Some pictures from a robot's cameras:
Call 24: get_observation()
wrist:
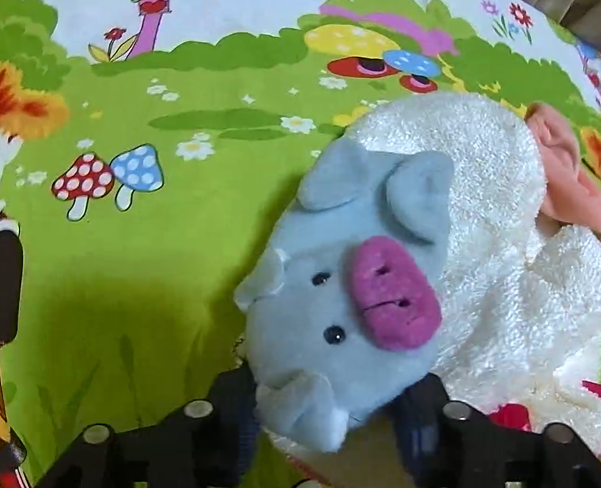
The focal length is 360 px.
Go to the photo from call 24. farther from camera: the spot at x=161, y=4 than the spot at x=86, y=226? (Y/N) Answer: Y.
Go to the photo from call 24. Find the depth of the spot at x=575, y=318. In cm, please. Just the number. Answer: 10.2
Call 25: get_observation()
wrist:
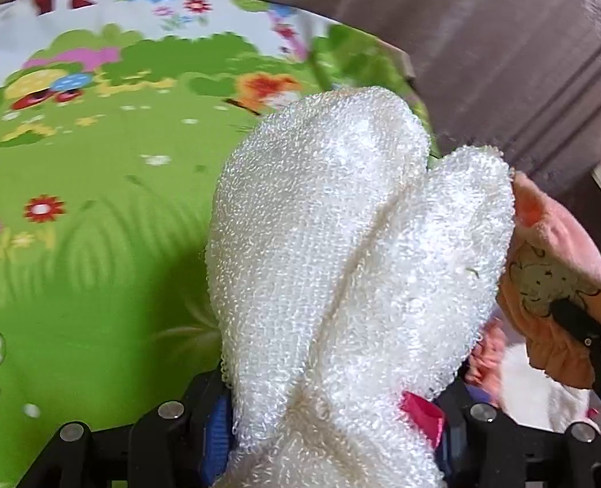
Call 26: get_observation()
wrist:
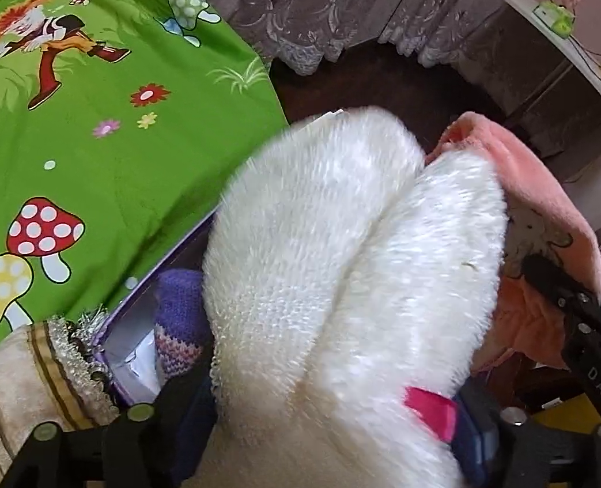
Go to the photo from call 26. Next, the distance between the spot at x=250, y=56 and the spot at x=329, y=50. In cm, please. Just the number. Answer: 101.1
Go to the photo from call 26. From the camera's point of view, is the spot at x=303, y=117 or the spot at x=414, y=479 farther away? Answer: spot at x=303, y=117
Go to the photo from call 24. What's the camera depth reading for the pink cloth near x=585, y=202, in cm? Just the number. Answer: 15.4
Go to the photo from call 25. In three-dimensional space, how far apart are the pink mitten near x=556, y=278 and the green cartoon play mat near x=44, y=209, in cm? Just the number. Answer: 39.8
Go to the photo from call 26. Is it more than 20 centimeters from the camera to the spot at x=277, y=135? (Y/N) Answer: Y.
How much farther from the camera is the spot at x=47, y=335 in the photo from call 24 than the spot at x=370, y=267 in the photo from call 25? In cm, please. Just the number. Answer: 3.9
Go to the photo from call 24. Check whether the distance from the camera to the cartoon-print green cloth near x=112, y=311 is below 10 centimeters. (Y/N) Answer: N.
